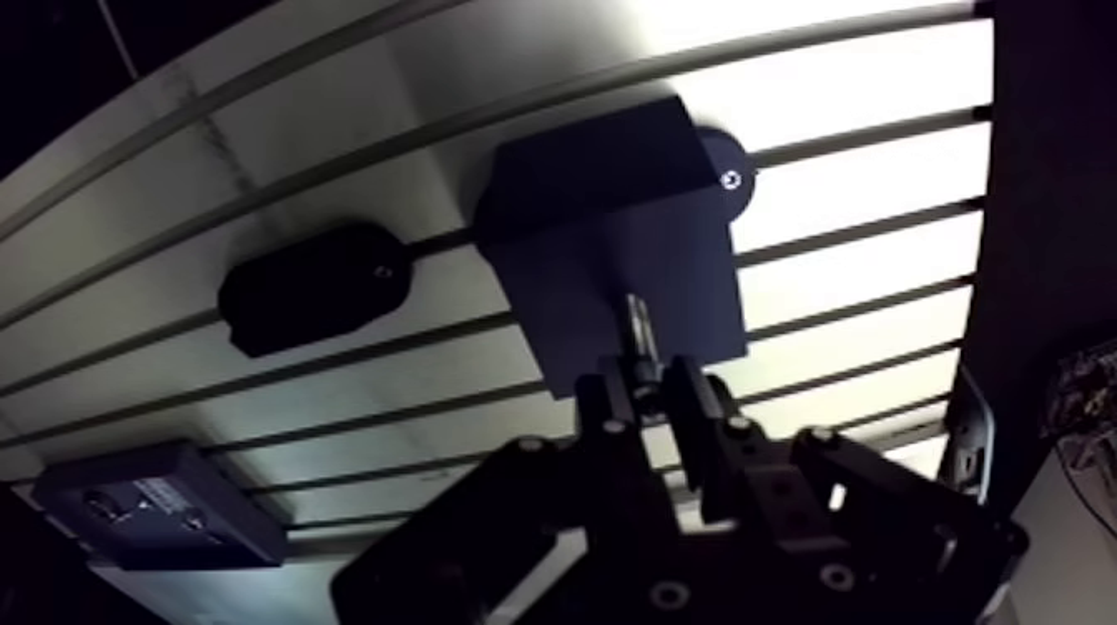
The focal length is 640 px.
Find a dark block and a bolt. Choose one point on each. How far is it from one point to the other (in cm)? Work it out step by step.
Dark block: at (607, 216), depth ≈ 18.7 cm
Bolt: at (637, 328), depth ≈ 19.4 cm
Difference across the image ≈ 3.4 cm
Depth difference = 19.4 − 18.7 = 0.7 cm
Total distance = √(difference across the image² + depth difference²) = √(3.4² + 0.7²) = 3.5 cm
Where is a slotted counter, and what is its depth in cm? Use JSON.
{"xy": [830, 102], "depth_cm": 22.8}
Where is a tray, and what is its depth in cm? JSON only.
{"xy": [157, 502], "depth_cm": 42.7}
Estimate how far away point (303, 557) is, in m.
0.460
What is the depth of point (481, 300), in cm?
29.9
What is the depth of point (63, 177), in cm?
24.5
